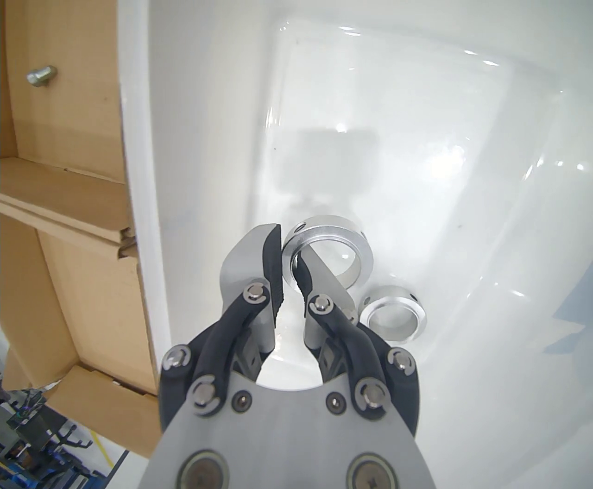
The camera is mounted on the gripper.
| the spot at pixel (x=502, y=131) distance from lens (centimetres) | 11.9 |
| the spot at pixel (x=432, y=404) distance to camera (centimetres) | 21.0 |
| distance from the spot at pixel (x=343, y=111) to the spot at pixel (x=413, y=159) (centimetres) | 5.2 |
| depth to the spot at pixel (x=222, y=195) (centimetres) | 16.7 |
